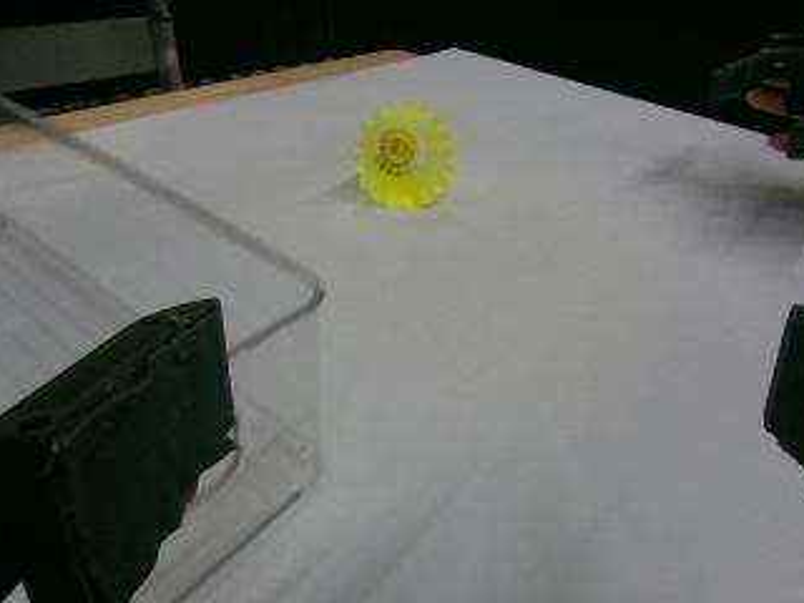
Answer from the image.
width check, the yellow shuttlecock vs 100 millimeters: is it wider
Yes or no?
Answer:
no
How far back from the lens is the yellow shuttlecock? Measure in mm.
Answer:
342 millimeters
